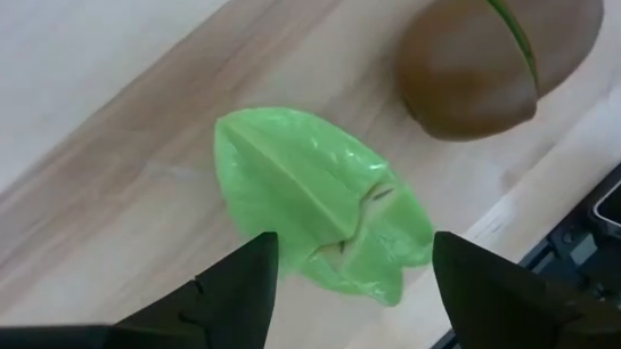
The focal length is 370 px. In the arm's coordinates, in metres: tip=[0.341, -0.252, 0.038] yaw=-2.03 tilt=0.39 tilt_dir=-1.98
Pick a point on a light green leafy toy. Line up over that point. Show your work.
Light green leafy toy: at (321, 202)
Where the gripper would land: (352, 244)
Error right in the picture ≈ -0.008 m
Error up in the picture ≈ 0.013 m
Picture right, in the arm's axes = (cos(yaw), sin(yaw)) = (cos(-2.03), sin(-2.03)) = (-0.443, -0.896)
Picture up, in the arm's axes = (-sin(yaw), cos(yaw)) = (0.896, -0.443)
Move = error right × picture right + error up × picture up = -0.008 × (-0.443, -0.896) + 0.013 × (0.896, -0.443) = (0.015, 0.001) m
Target = tip + move = (0.341, -0.252) + (0.015, 0.001) = (0.356, -0.251) m
Distance to move = √(0.015² + 0.001²) = 0.015 m
Already lined up (within 0.02 m)? 0.015 < 0.02, so yes
